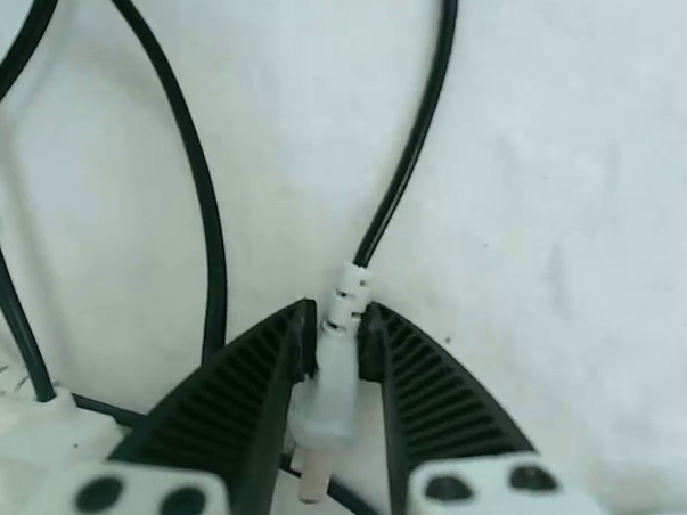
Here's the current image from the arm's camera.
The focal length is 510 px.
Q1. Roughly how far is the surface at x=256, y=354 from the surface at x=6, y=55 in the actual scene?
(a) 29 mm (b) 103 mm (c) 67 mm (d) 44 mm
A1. b

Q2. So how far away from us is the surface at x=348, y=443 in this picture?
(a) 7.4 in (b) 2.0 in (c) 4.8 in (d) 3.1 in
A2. c

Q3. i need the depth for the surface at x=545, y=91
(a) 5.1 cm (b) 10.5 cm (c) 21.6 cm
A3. b

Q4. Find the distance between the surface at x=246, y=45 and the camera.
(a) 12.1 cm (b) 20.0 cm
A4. a

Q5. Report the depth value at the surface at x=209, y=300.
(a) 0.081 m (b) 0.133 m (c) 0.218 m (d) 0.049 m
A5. b

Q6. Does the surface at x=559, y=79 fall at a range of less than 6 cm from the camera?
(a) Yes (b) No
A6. b

